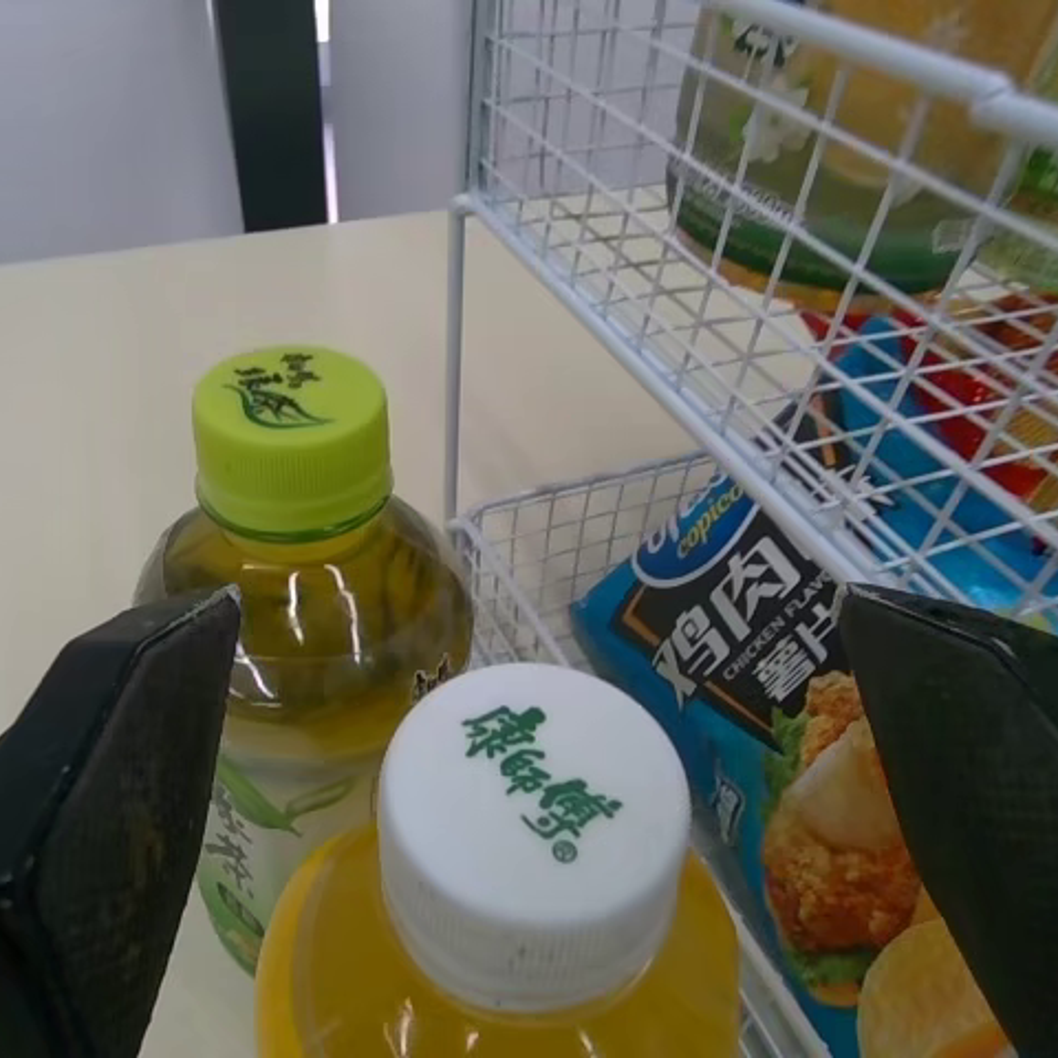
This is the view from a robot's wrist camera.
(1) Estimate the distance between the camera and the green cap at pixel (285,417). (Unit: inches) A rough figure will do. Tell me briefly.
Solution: About 5 inches.
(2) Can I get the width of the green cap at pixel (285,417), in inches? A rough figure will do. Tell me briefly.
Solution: About 1 inch across.
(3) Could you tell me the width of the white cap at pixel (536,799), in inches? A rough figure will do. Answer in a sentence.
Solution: It measures about 1 inch.
